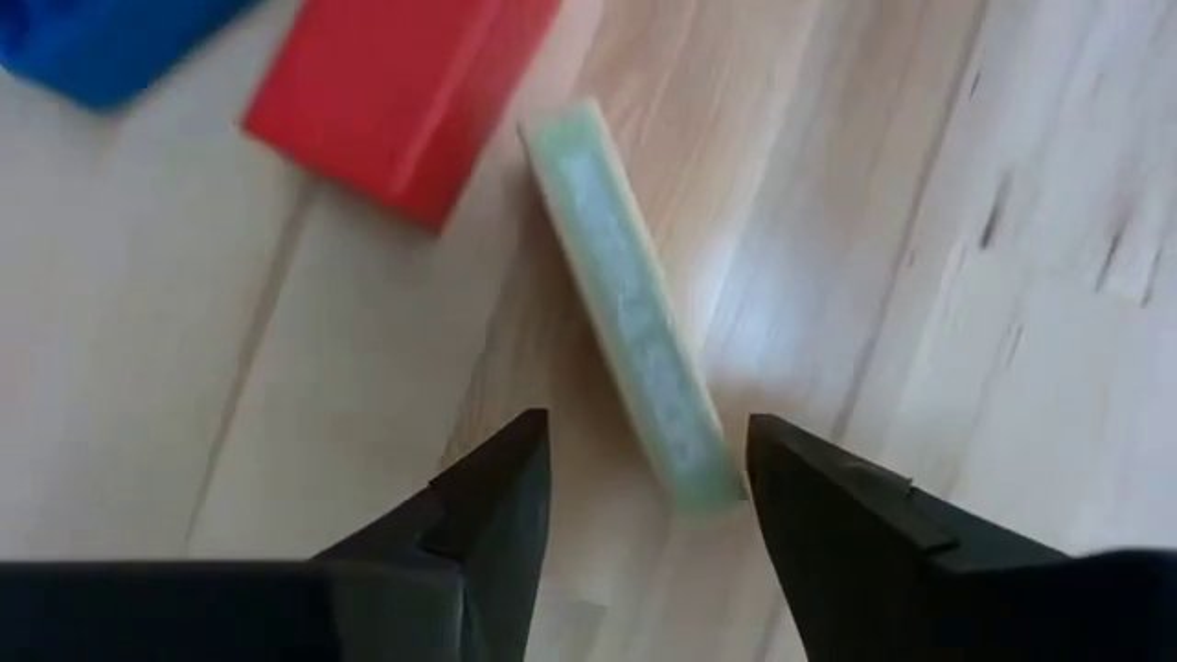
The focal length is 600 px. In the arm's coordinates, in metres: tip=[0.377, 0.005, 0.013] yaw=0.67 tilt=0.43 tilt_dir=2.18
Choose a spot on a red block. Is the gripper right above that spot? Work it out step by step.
Red block: at (407, 83)
Going straight down, the gripper lands at: (653, 436)
Error right in the image ≈ -0.042 m
Error up in the image ≈ 0.058 m
Image right, in the arm's axes = (cos(yaw), sin(yaw)) = (cos(0.67), sin(0.67)) = (0.784, 0.621)
Image up, in the arm's axes = (-sin(yaw), cos(yaw)) = (-0.621, 0.784)
Move = error right · image right + error up · image up = -0.042 · (0.784, 0.621) + 0.058 · (-0.621, 0.784) = (-0.069, 0.019) m
New position = tip + move = (0.377, 0.005) + (-0.069, 0.019) = (0.308, 0.024) m
Distance to move = √((-0.069)² + 0.019²) = 0.072 m
Lined up (within 0.02 m)? 0.072 ≥ 0.02, so no
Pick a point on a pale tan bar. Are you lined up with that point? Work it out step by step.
Pale tan bar: at (633, 302)
Going straight down, the gripper lands at: (653, 436)
Error right in the image ≈ -0.005 m
Error up in the image ≈ 0.023 m
Image right, in the arm's axes = (cos(yaw), sin(yaw)) = (cos(0.67), sin(0.67)) = (0.784, 0.621)
Image up, in the arm's axes = (-sin(yaw), cos(yaw)) = (-0.621, 0.784)
Move = error right · image right + error up · image up = -0.005 · (0.784, 0.621) + 0.023 · (-0.621, 0.784) = (-0.018, 0.015) m
New position = tip + move = (0.377, 0.005) + (-0.018, 0.015) = (0.359, 0.020) m
Distance to move = √((-0.018)² + 0.015²) = 0.023 m
Lined up (within 0.02 m)? 0.023 ≥ 0.02, so no
